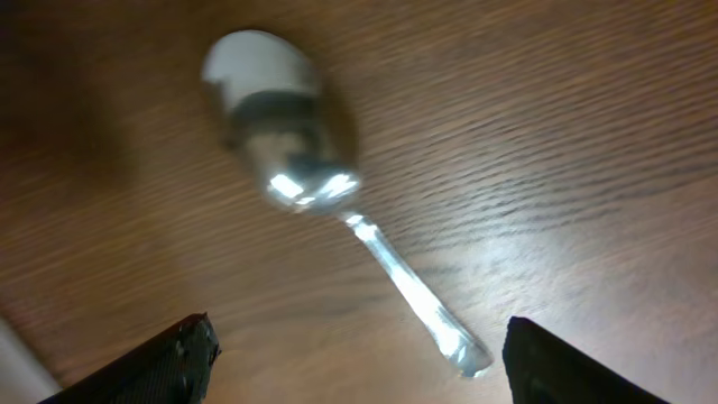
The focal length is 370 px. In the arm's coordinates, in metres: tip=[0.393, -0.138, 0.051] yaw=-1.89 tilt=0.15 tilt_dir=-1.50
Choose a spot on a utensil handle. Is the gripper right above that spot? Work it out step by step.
Utensil handle: pixel (462, 348)
Going straight down, the gripper lands at: (335, 234)
Gap right in the picture ≈ 0.063 m
Gap up in the picture ≈ -0.069 m
Picture right, in the arm's axes = (cos(yaw), sin(yaw)) = (cos(-1.89), sin(-1.89)) = (-0.314, -0.949)
Picture up, in the arm's axes = (-sin(yaw), cos(yaw)) = (0.949, -0.314)
Move = gap right × picture right + gap up × picture up = 0.063 × (-0.314, -0.949) + (-0.069) × (0.949, -0.314) = (-0.085, -0.038) m
New position = tip + move = (0.393, -0.138) + (-0.085, -0.038) = (0.308, -0.176) m
Length of the move = √((-0.085)² + (-0.038)²) = 0.093 m
Lined up (within 0.02 m)? 0.093 ≥ 0.02, so no
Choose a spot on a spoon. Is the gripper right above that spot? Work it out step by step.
Spoon: pixel (260, 76)
Going straight down, the gripper lands at: (335, 234)
Gap right in the picture ≈ -0.025 m
Gap up in the picture ≈ 0.061 m
Picture right, in the arm's axes = (cos(yaw), sin(yaw)) = (cos(-1.89), sin(-1.89)) = (-0.314, -0.949)
Picture up, in the arm's axes = (-sin(yaw), cos(yaw)) = (0.949, -0.314)
Move = gap right × picture right + gap up × picture up = -0.025 × (-0.314, -0.949) + 0.061 × (0.949, -0.314) = (0.066, 0.005) m
New position = tip + move = (0.393, -0.138) + (0.066, 0.005) = (0.459, -0.133) m
Length of the move = √(0.066² + 0.005²) = 0.066 m
Lined up (within 0.02 m)? 0.066 ≥ 0.02, so no
